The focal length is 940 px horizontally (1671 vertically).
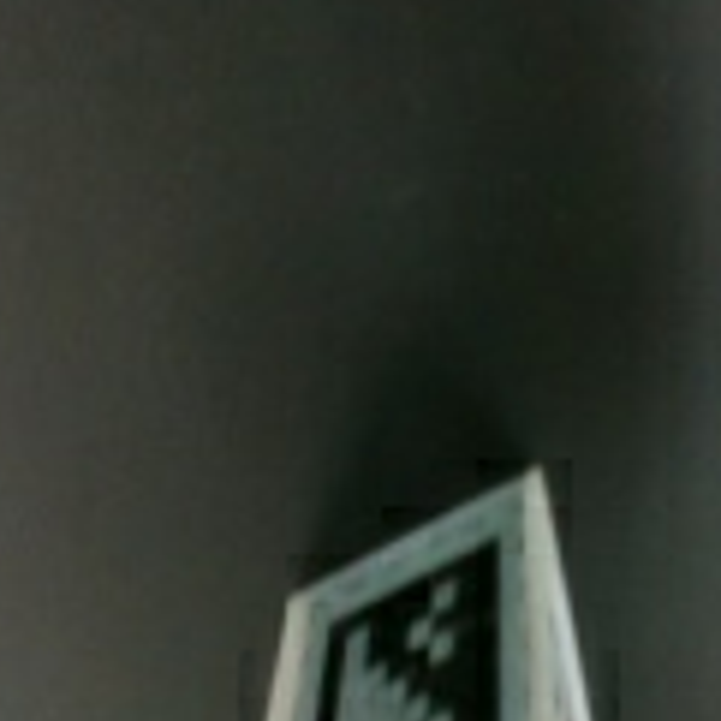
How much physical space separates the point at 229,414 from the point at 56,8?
0.092 ft

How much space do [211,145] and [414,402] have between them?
0.084 feet

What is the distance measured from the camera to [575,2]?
91 millimetres

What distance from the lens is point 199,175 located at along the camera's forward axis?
3.92 inches

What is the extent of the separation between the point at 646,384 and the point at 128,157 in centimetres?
5.6

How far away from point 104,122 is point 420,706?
45 millimetres

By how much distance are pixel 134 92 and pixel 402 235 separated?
27 millimetres

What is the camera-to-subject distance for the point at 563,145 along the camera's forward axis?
0.094m

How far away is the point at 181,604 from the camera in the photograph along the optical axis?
0.370 feet

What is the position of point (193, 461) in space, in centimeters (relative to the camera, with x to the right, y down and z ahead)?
(-1.8, 0.6, 10.8)

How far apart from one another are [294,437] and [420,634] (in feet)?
0.064

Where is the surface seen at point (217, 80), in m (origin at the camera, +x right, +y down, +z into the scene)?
(-0.014, -0.015, 0.097)

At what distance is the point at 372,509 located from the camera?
0.350 ft

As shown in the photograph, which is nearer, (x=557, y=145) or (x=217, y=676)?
(x=557, y=145)

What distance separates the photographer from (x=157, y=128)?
99mm

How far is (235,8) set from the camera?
0.095m

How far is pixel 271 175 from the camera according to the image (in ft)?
0.324

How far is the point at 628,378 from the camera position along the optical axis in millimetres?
99

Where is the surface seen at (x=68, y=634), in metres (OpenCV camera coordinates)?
(-0.034, 0.018, 0.115)
